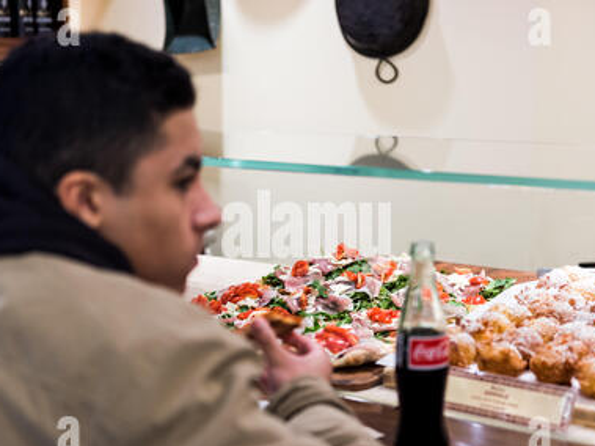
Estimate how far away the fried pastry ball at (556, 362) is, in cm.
146.8
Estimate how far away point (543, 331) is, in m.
1.632
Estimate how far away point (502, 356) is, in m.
1.506
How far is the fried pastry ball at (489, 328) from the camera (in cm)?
161.0
